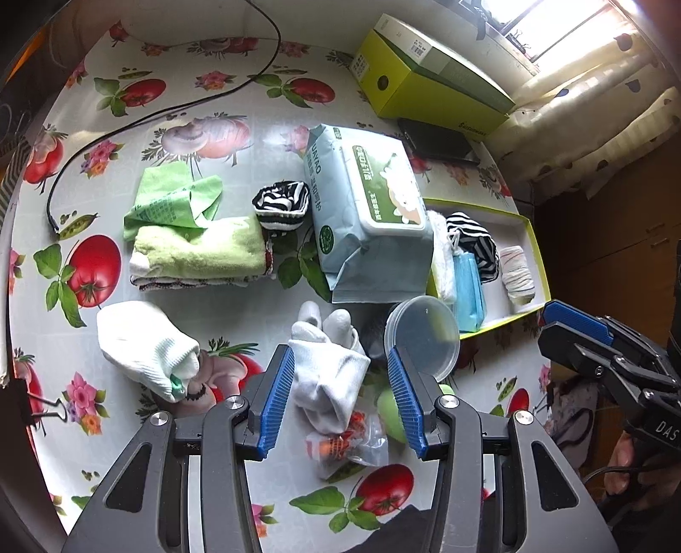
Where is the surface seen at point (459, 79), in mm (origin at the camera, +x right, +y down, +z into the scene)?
(172, -295, 257)

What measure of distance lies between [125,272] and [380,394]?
0.255 m

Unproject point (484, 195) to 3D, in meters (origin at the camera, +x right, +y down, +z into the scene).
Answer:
(0.249, -0.155, 0.379)

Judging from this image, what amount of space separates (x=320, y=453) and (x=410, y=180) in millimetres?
245

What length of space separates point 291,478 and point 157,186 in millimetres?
296

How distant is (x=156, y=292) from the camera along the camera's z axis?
179mm

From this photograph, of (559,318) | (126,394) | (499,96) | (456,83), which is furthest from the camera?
(499,96)

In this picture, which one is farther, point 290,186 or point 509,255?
point 509,255

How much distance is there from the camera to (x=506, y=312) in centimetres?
32.1

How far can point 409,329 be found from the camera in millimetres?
187

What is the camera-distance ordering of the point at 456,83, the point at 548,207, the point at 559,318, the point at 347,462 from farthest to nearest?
1. the point at 548,207
2. the point at 456,83
3. the point at 347,462
4. the point at 559,318

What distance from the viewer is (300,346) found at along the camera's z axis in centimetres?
17.7

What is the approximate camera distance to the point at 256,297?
211mm

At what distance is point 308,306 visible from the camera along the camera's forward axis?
0.208 metres

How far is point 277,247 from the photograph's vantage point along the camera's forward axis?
8.97 inches

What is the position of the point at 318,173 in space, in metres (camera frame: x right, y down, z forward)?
(-0.018, -0.099, 0.217)

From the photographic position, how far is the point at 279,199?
19.0 centimetres

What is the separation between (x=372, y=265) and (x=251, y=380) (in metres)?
0.140

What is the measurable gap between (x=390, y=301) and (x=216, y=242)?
0.489 feet

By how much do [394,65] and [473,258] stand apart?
28.4 cm

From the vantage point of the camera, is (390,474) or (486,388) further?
(486,388)

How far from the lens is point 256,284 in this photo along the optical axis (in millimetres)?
213

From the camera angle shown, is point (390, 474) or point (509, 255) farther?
point (509, 255)
